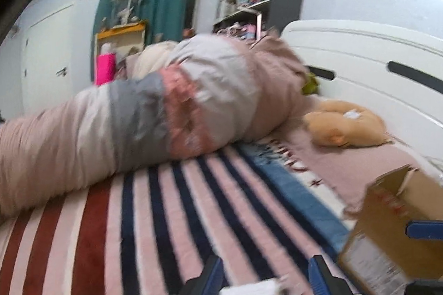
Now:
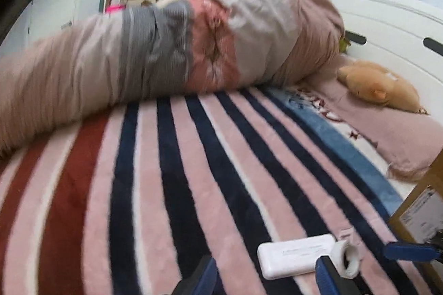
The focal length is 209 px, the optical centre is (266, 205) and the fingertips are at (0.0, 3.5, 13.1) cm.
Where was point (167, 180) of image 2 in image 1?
[159, 244]
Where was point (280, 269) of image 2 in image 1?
out of view
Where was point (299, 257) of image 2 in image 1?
out of view
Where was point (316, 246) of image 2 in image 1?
[261, 289]
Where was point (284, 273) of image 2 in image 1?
out of view
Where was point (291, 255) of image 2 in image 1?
out of view
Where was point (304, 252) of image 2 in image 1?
[252, 293]
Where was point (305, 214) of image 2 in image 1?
[259, 264]
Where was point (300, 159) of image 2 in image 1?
[262, 217]
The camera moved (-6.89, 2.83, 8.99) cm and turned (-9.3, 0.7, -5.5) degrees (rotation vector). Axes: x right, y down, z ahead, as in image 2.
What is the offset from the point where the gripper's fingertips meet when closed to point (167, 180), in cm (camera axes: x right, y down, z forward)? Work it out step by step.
Match in image 1: (159, 244)
Lens distortion: too large to triangulate
Depth ≈ 23.6 cm
Right of the camera ≈ -12.2 cm
Down from the camera ≈ -3.1 cm
Offset = (right, down, depth) - fingertips = (-12.2, -3.1, 23.6) - (0.0, 3.5, 13.1) = (-12.2, -6.6, 10.5) cm
Between the fingers? no
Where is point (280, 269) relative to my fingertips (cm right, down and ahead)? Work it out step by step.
Match in image 1: out of view, so can't triangulate
Depth ≈ 18.3 cm
Right of the camera ≈ 1.3 cm
Down from the camera ≈ 5.8 cm
Offset = (right, down, depth) - fingertips = (1.3, 5.8, 18.3) - (0.0, 3.5, 13.1) = (1.3, 2.3, 5.2) cm
Between the fingers? no
